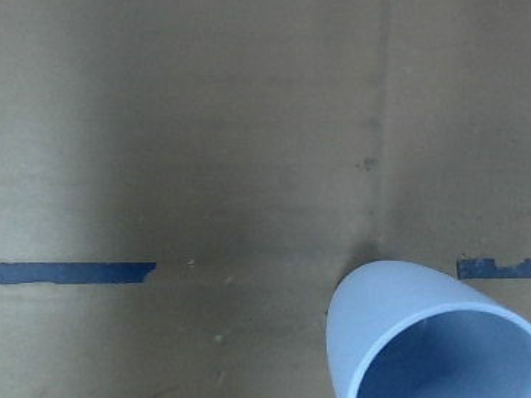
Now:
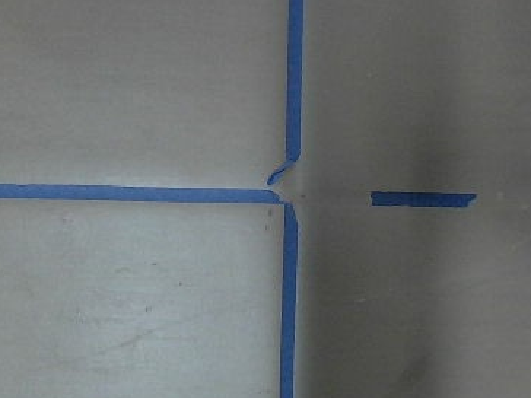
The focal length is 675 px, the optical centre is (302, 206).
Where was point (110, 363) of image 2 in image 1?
out of view
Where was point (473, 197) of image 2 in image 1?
[151, 267]
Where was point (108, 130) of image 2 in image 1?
out of view
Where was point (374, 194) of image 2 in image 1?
out of view
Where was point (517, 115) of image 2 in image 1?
[208, 146]
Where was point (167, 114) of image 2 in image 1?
out of view
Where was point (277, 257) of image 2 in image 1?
out of view
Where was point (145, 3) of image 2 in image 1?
out of view
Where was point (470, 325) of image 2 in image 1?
out of view
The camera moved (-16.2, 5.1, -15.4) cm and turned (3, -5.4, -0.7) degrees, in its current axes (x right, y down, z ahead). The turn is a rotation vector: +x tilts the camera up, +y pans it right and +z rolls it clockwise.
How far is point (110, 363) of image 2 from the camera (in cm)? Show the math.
In image 1: out of view, so can't triangulate
Depth ≈ 48.8 cm
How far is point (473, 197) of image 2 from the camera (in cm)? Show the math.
In image 1: (151, 267)
Lens distortion: small
With the camera's turn undone = (151, 267) rotated by (-3, 5.4, 0.7) degrees = (215, 300)
Disparity in x = 215 - 473 = -258 px
Pixels from centre = 215 - 302 = -87 px
Depth = (focal length · move right - pixels from centre · move ahead) / disparity = (675 · (-16.2) - (-87) · (-15.4)) / (-258) = (-10935 - 1339.8) / (-258) = -12274.8 / (-258) = 47.6 cm
